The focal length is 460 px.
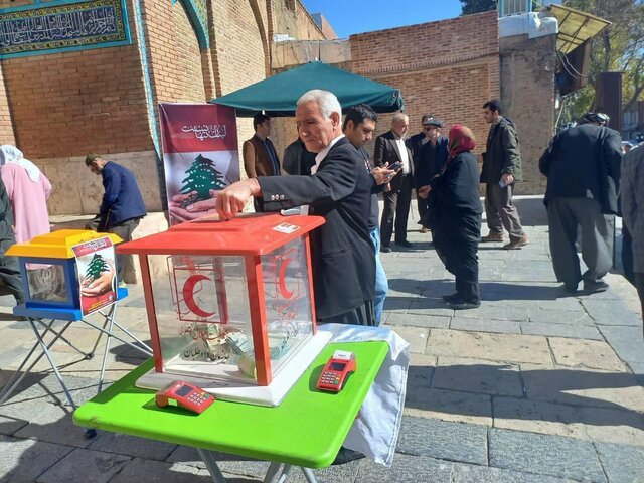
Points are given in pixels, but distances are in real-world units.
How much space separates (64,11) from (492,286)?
6.98 m

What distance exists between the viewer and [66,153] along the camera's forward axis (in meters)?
7.20

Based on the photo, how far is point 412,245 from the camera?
736cm

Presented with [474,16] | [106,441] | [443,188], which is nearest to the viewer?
[106,441]

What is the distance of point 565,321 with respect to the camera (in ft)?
13.4

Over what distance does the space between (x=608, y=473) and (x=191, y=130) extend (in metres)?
5.79

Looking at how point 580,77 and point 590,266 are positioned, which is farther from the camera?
point 580,77

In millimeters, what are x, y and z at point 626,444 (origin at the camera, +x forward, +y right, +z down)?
(2418, 1592, 1061)

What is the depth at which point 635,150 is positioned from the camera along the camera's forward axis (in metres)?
2.86

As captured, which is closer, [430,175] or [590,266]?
[590,266]

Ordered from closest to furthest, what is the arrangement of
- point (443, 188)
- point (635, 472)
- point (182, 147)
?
point (635, 472) → point (443, 188) → point (182, 147)

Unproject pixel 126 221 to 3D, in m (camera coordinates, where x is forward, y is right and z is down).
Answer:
(5.59, -2.37, -0.24)

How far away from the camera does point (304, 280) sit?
184 cm

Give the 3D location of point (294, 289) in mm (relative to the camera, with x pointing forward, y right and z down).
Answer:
(1768, -106, 183)

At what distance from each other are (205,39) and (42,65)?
297 cm

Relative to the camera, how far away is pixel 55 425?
2891 millimetres

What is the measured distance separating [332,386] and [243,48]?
1053 cm

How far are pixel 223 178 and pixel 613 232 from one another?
495 cm

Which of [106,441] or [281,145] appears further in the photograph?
[281,145]

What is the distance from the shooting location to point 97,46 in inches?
266

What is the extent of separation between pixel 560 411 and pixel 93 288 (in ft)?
9.55

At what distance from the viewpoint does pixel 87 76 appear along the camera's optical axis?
689cm

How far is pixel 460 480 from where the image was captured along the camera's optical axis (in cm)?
221
